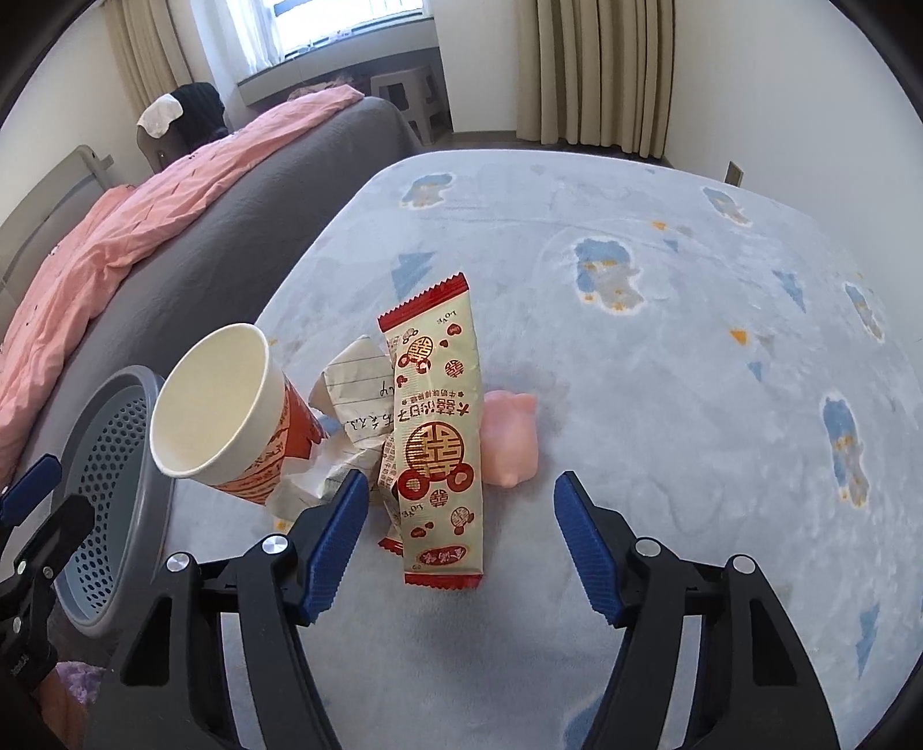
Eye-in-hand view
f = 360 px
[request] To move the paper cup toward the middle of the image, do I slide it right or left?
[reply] right
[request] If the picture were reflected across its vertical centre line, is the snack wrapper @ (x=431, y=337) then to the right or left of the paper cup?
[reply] left
